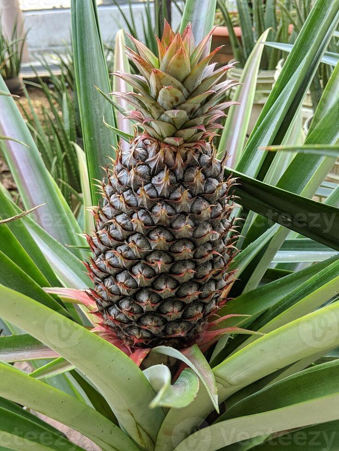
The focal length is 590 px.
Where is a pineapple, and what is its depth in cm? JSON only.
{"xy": [166, 203], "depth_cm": 47.0}
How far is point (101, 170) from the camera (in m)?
0.607
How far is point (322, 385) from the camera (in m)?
0.414
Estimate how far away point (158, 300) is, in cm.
49.1
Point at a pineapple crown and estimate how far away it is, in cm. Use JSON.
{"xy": [177, 89], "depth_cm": 45.3}
